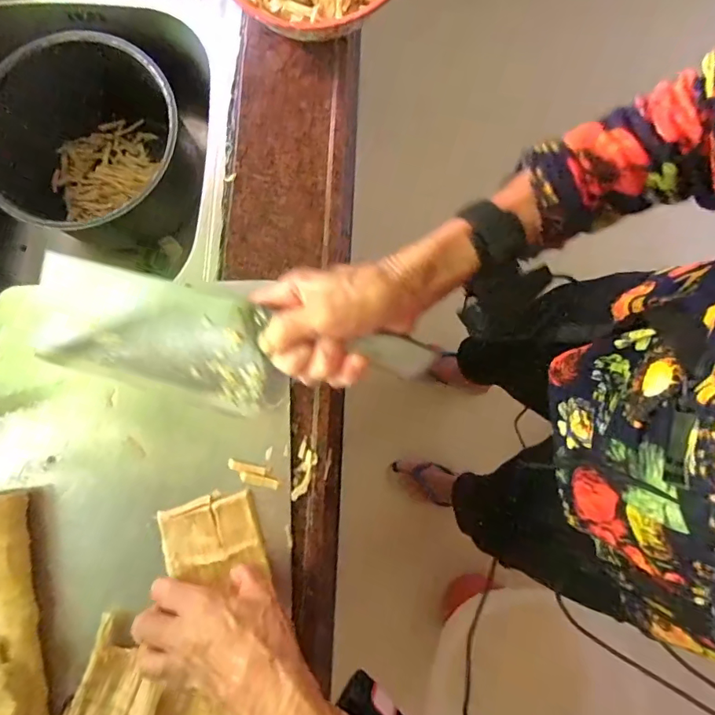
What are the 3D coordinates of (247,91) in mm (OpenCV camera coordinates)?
(-112, -271, 423)

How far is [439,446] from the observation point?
4.002ft

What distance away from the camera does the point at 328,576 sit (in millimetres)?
416

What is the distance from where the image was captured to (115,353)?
320 millimetres

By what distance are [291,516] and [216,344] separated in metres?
0.177

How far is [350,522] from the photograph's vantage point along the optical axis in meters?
1.479

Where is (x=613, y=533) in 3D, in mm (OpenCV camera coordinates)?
(199, 135, 400)

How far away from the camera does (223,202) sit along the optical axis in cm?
43.0

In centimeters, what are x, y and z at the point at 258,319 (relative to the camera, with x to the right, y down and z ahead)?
(-7.3, -2.9, 32.0)

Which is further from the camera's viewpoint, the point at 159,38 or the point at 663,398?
the point at 159,38

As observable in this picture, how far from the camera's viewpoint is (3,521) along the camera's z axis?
0.371 m

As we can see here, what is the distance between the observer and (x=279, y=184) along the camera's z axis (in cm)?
42.9

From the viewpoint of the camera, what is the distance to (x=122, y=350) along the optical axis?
32.1 centimetres

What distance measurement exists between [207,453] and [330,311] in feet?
0.685

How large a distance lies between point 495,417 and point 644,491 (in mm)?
840

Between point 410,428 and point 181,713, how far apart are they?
2.901ft

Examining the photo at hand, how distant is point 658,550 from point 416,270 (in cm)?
27.3

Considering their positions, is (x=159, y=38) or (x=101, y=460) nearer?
(x=101, y=460)

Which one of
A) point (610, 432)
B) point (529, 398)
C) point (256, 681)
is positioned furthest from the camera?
point (529, 398)

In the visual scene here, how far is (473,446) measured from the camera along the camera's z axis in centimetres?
120.4

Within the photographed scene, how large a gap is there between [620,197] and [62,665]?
1.872 ft

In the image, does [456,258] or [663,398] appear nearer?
[456,258]

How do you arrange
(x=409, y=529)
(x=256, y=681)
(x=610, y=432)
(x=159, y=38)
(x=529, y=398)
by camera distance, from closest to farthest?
(x=256, y=681) < (x=610, y=432) < (x=159, y=38) < (x=529, y=398) < (x=409, y=529)
